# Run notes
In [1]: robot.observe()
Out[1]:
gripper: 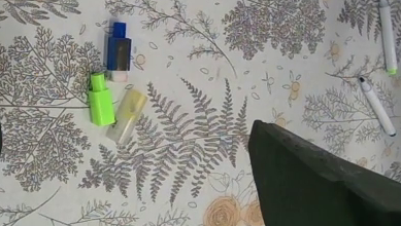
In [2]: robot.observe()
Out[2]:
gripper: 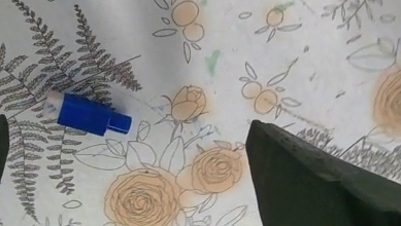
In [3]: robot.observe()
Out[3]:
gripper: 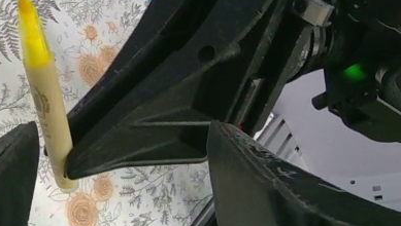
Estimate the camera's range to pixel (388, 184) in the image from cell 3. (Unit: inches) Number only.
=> 19.8
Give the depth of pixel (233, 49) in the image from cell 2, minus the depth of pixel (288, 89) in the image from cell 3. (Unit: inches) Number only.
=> -25.9
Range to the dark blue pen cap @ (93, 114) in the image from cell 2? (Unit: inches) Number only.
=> 7.6
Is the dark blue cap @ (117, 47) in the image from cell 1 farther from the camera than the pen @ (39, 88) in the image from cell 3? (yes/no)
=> yes
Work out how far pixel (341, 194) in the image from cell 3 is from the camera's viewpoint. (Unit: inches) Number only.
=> 3.6
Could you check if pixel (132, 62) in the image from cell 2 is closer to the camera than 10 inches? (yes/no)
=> yes
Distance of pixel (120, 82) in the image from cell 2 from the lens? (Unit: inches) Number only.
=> 8.1
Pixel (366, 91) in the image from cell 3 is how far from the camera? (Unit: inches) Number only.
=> 11.4
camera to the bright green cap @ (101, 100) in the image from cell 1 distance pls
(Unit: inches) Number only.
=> 11.5
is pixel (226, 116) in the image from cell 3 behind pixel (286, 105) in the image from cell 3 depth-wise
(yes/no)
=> no
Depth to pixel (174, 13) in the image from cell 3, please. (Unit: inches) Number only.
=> 7.9
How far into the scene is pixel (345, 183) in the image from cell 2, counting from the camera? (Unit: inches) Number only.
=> 3.8
